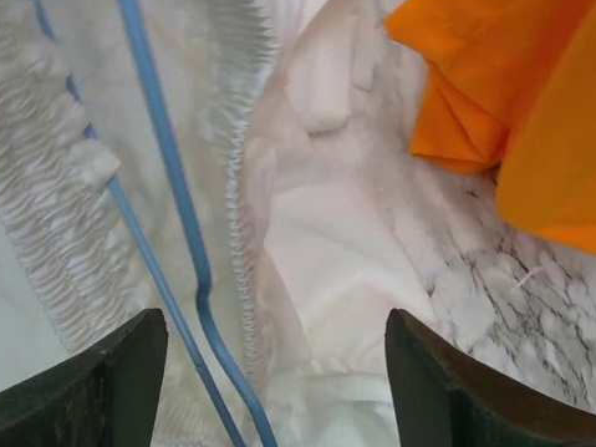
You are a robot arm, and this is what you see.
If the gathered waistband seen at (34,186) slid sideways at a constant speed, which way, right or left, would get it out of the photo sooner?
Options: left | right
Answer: left
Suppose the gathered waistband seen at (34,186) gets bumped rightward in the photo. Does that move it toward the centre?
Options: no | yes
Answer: yes
